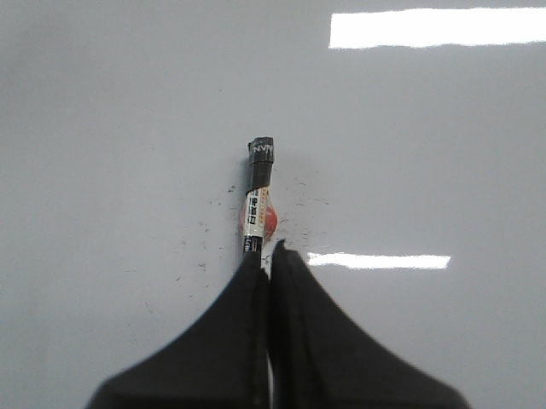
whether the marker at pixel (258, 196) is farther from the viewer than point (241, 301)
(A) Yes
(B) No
(A) Yes
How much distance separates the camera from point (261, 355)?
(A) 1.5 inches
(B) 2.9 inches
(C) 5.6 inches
(B) 2.9 inches
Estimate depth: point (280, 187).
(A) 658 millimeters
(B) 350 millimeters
(B) 350 millimeters
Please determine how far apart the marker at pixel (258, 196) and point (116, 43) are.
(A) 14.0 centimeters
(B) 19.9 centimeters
(B) 19.9 centimeters
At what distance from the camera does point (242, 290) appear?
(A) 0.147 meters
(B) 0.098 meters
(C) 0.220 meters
(B) 0.098 meters
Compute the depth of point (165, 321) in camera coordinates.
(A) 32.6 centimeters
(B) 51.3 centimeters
(A) 32.6 centimeters
